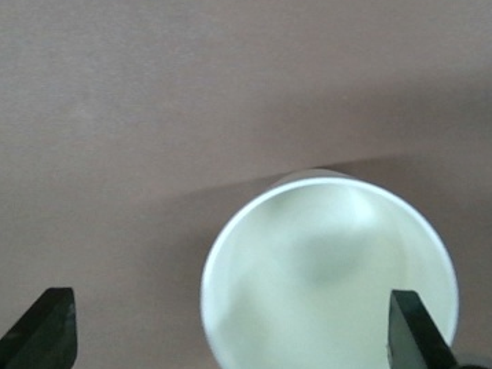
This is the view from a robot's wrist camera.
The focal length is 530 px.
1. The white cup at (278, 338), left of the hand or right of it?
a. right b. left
a.
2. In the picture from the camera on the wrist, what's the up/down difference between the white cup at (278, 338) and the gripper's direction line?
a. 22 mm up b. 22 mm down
b.
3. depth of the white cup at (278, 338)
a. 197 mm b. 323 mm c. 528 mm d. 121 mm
a.
